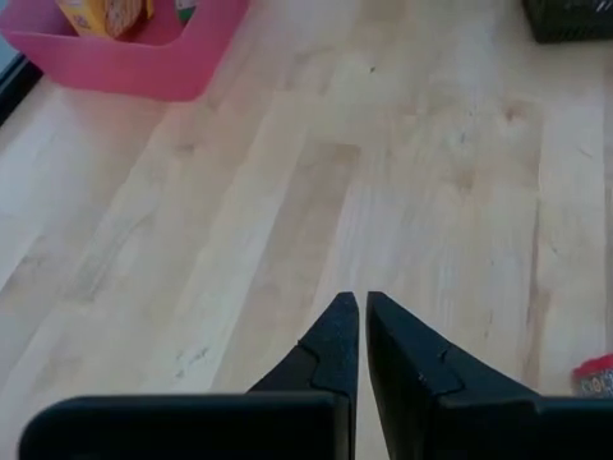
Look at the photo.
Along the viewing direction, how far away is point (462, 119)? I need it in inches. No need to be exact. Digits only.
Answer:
14
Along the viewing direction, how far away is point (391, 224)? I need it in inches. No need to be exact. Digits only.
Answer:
12
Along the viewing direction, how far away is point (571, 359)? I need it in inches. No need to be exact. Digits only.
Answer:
10
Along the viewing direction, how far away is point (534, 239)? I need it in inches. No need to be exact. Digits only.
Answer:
11
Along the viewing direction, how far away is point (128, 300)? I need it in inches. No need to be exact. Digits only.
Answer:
12
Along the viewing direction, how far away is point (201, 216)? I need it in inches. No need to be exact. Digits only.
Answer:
13
